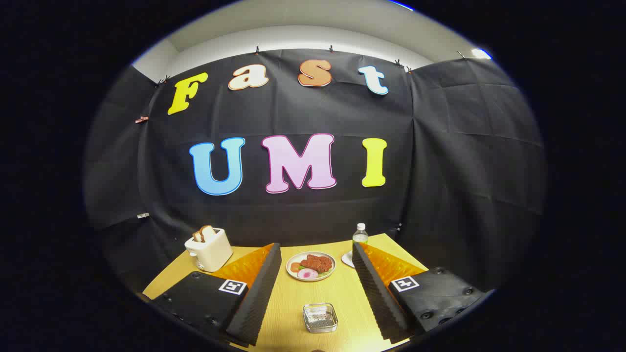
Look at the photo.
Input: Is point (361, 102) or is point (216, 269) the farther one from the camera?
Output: That would be point (361, 102).
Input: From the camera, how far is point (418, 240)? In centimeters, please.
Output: Its depth is about 83 cm.
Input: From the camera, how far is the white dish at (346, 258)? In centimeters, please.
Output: It's about 61 cm away.
